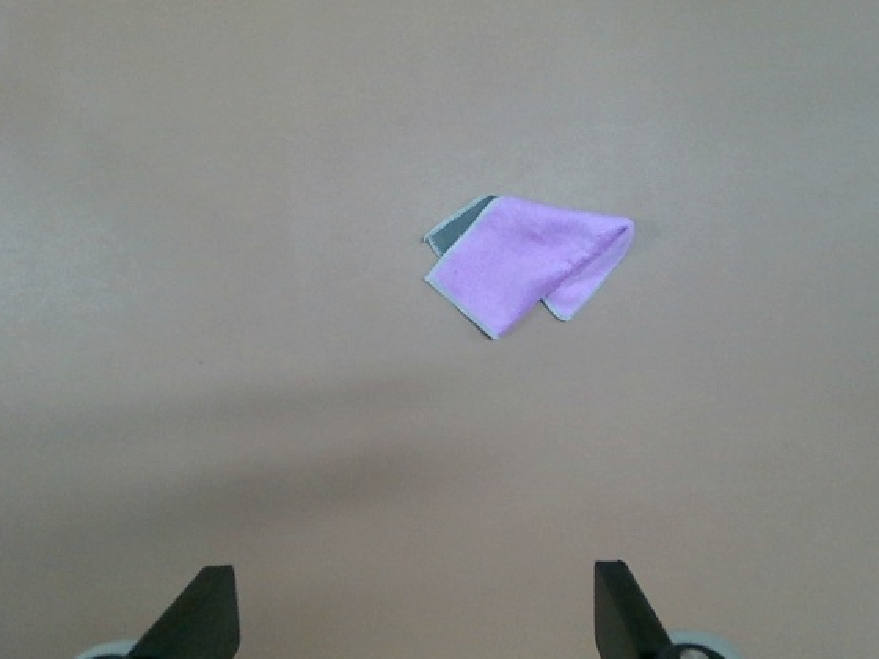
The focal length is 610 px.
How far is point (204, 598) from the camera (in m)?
0.132
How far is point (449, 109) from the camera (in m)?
0.615
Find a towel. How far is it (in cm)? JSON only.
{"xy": [525, 264], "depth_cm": 63.0}
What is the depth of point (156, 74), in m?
0.598
